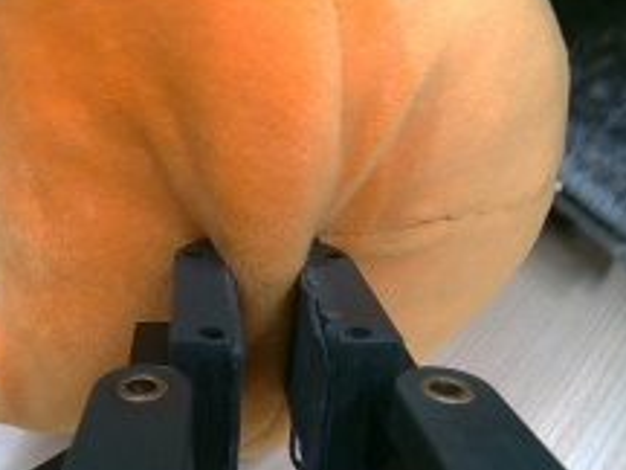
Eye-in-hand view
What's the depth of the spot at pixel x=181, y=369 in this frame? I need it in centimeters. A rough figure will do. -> 8 centimeters
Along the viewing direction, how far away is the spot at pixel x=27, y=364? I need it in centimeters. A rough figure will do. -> 10 centimeters
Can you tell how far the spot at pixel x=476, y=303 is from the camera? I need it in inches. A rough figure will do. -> 6 inches
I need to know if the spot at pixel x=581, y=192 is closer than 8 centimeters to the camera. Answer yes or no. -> no
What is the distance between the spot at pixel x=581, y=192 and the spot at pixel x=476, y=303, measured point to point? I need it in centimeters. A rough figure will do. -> 6 centimeters
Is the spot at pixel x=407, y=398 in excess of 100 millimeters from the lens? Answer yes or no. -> no
